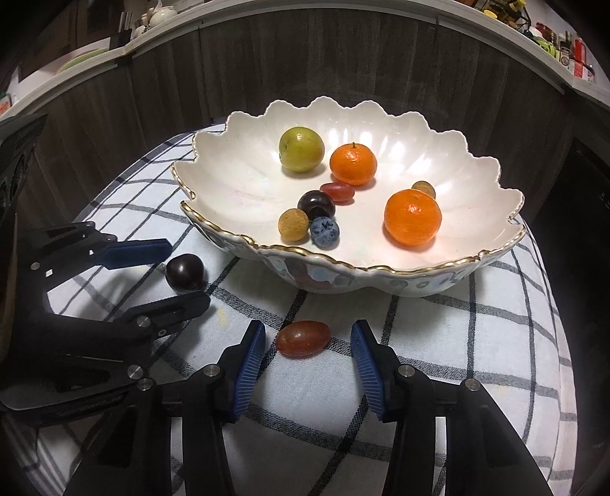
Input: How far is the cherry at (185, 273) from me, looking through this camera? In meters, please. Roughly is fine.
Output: 0.14
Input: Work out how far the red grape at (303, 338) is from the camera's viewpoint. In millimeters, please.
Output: 118
